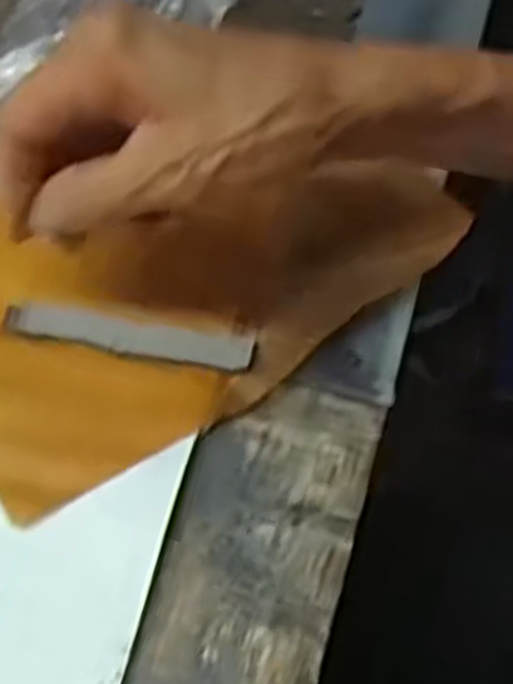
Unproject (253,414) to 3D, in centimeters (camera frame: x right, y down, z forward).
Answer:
(-0.1, 2.6, 34.6)

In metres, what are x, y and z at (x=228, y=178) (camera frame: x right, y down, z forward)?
(-0.008, -0.047, 0.288)

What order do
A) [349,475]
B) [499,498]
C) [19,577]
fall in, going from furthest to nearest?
[499,498] > [349,475] > [19,577]

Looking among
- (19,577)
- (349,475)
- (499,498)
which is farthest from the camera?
(499,498)

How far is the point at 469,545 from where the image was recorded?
1.144m

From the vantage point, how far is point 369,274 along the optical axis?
354mm

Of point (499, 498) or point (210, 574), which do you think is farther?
point (499, 498)

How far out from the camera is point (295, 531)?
325 mm

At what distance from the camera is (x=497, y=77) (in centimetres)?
30.6

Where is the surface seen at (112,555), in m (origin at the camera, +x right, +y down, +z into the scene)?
(-0.046, 0.068, 0.306)

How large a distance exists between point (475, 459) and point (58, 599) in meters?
0.890

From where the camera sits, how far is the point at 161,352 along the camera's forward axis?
1.152ft

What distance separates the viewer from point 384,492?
1151 mm

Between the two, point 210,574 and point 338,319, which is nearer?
point 210,574

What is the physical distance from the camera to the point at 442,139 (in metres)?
0.310

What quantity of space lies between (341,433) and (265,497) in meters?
0.037

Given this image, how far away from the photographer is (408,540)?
115.2 cm

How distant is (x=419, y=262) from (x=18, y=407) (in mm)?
149

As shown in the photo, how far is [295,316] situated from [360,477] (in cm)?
6.3

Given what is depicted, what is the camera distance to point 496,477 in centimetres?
113.2

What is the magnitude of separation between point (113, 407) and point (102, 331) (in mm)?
33

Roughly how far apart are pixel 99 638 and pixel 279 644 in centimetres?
5.6
